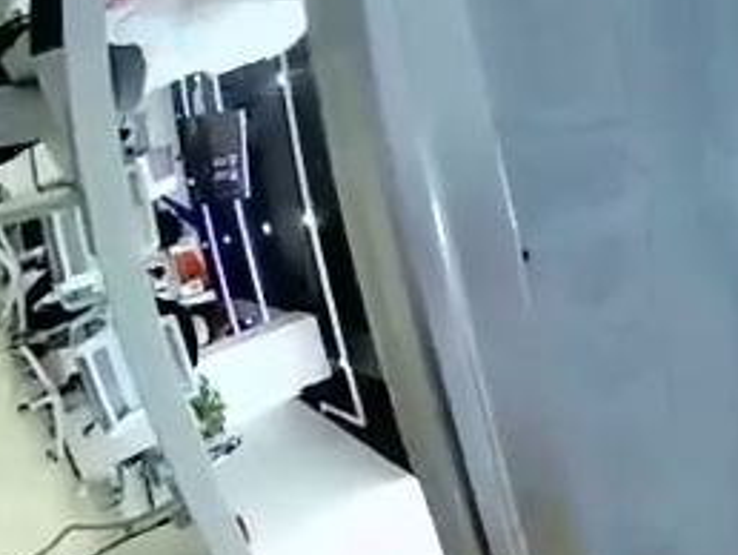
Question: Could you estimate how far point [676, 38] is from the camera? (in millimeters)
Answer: I'd say 88 millimeters.

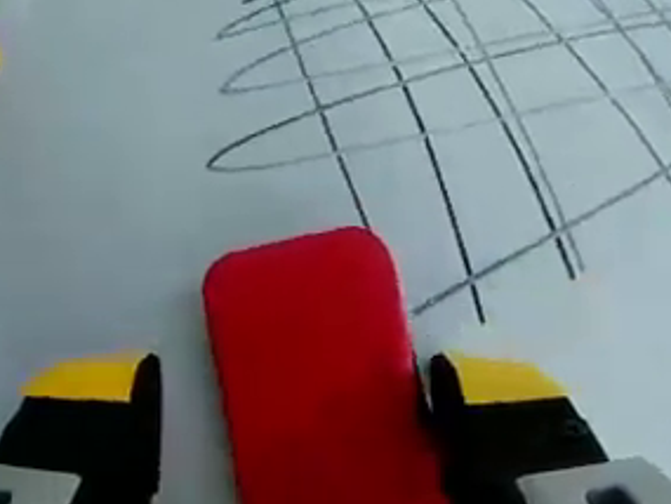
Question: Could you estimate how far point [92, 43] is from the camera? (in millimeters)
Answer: I'd say 186 millimeters.

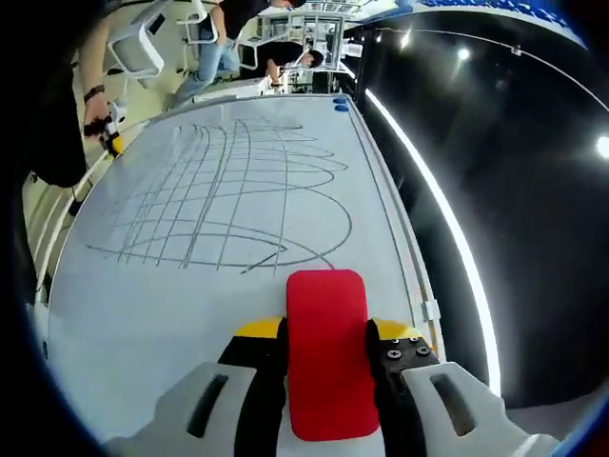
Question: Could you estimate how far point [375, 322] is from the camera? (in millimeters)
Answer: I'd say 97 millimeters.

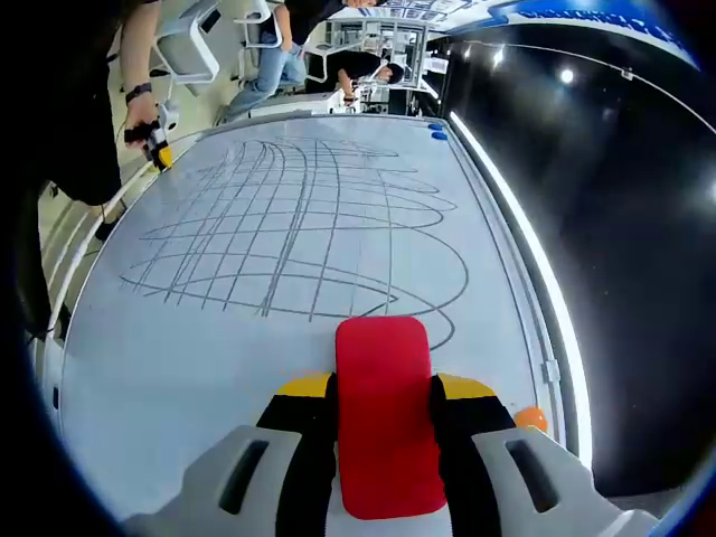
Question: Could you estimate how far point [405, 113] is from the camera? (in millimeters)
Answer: I'd say 4012 millimeters.

